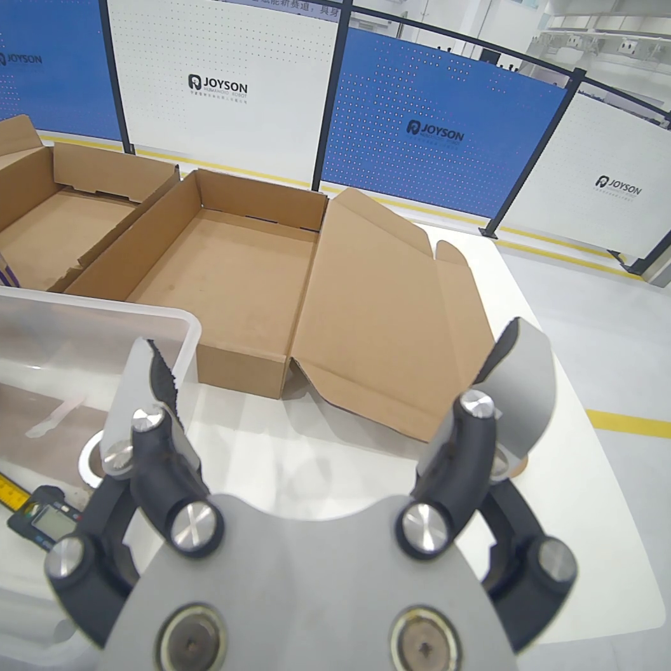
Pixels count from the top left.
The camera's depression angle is 49°.
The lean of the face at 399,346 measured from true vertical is 71°.
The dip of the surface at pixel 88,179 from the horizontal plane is 66°.
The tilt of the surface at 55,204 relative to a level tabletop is 1°.
